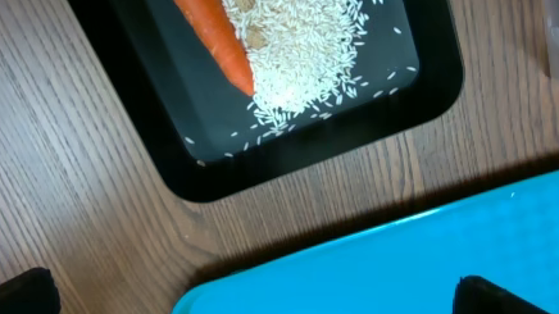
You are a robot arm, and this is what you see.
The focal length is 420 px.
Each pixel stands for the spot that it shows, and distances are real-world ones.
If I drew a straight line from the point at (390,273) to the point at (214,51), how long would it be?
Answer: About 21.8 cm.
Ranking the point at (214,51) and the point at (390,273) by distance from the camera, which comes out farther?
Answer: The point at (390,273).
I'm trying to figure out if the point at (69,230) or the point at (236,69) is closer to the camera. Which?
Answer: The point at (236,69).
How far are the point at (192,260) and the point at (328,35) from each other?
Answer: About 19.7 cm.
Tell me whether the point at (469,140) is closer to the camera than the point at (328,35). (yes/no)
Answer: No.
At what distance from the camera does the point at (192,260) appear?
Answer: About 32.5 cm.
